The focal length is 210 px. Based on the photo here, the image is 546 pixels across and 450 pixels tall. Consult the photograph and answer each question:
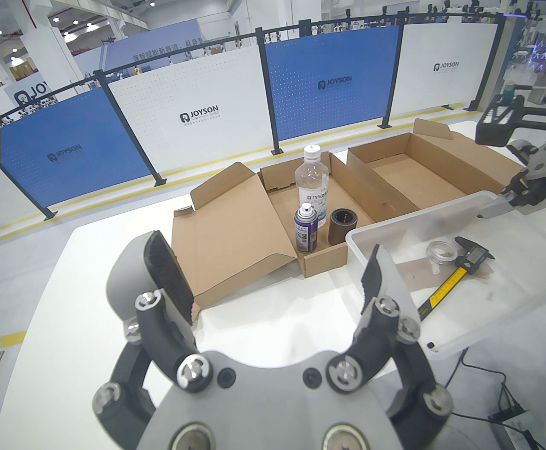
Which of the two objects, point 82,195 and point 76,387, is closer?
point 76,387

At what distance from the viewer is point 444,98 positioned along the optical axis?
8.125 feet

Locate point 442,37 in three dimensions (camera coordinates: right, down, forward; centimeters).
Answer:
(191.6, -217.5, 197.3)

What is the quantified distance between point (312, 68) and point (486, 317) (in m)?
2.54

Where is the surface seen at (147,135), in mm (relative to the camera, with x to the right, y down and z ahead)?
(-1329, -1073, 2168)

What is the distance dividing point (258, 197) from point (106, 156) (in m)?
2.62

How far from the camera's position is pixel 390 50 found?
201.4 cm

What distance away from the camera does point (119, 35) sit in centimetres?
212.8

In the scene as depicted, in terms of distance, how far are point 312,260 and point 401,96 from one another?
3086mm

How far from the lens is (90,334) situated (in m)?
0.38

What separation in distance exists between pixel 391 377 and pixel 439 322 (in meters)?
0.12

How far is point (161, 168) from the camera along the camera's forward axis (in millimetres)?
2449

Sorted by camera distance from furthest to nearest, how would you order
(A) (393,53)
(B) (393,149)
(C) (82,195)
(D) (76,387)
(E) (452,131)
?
(C) (82,195) > (A) (393,53) > (E) (452,131) > (B) (393,149) > (D) (76,387)

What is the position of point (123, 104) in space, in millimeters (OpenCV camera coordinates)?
(-1448, -1287, 1931)

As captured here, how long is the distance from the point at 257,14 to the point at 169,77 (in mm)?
1465

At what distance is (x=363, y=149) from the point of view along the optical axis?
0.59 meters

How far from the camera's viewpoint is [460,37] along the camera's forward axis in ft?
6.52

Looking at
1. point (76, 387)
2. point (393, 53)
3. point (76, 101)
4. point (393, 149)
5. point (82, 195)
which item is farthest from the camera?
point (82, 195)

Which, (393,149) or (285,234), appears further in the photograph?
(393,149)

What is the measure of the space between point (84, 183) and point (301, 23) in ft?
9.76

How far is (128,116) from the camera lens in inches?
79.18

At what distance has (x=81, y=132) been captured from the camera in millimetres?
1988

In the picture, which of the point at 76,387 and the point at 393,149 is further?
the point at 393,149
